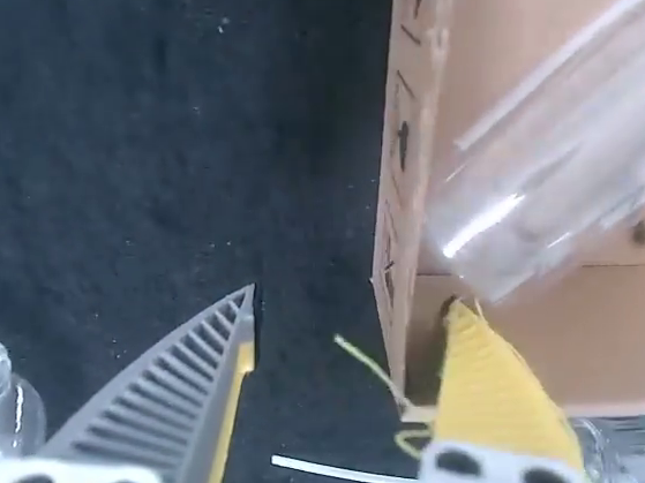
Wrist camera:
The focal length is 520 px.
distance from camera to the surface at 57,179 (millimetres)? Digits only.
139
Out of the surface at 471,55 and the surface at 287,379, which is closer in?
surface at 471,55
When you look at this picture and think about how far things are from the camera, which would you say is nearer, the surface at 442,20 or the surface at 12,405?
surface at 442,20
Quick one: depth of the surface at 172,240 (millimetres)? Digits only.
150
What's the depth of the surface at 384,437 in this frame (millimetres)? Digits only.
200
Quick check: how far is the surface at 287,379 from the surface at 12,405 (millimetres)? Digits only.
84
